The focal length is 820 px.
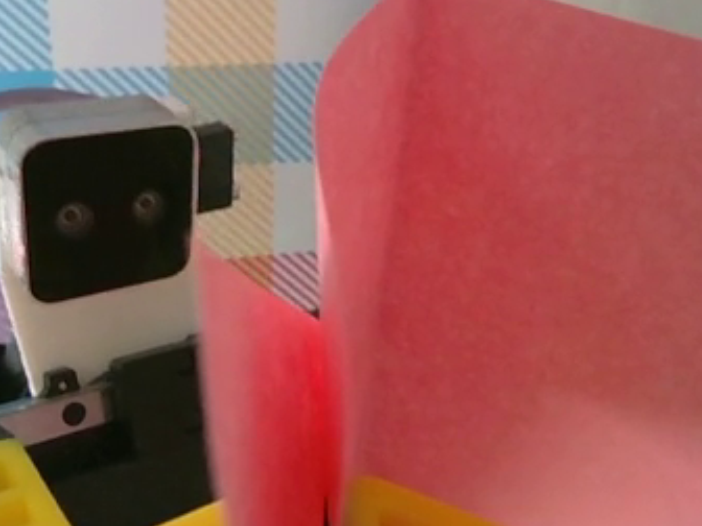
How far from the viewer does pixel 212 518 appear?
7.9 centimetres

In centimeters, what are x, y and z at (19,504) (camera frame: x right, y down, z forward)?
(-5.9, 4.3, 14.7)

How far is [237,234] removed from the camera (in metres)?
0.706

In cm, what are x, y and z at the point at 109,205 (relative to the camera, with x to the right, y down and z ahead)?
(-5.3, -1.3, 17.8)

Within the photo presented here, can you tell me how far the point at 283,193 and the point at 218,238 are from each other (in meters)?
0.068

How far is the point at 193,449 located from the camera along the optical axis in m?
0.207

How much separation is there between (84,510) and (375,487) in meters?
0.128

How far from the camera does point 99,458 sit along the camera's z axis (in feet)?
0.657

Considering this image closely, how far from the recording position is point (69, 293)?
7.20 inches

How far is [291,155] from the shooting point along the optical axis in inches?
27.00

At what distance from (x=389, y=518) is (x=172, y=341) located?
0.134 m

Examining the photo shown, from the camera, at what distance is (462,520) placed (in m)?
0.079

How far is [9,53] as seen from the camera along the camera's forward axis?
58.7 cm

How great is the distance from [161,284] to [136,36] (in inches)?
18.26

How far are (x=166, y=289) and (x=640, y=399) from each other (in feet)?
0.360

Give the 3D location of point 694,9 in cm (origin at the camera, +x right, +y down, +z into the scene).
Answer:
(12.1, -9.0, 28.9)

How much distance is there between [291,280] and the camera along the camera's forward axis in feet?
2.435
